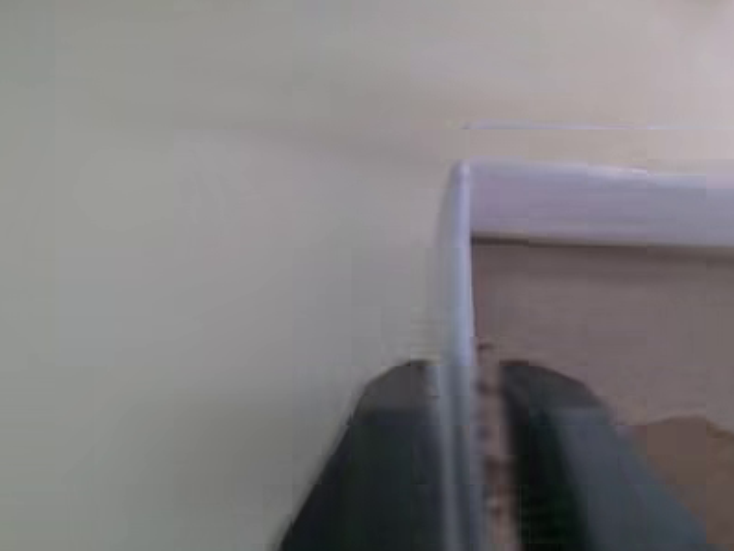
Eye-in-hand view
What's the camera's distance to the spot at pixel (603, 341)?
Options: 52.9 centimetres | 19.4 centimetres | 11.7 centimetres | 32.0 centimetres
11.7 centimetres
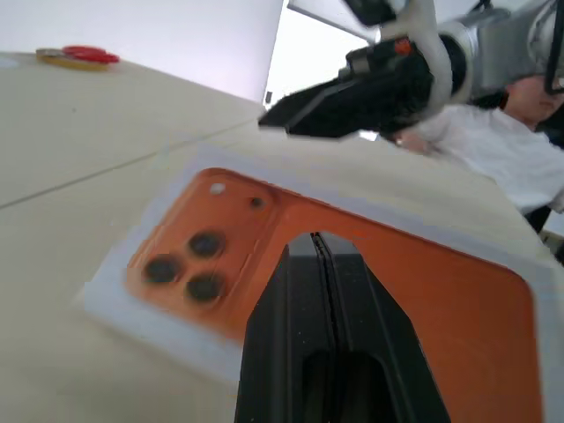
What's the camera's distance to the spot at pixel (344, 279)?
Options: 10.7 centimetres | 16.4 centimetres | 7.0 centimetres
7.0 centimetres
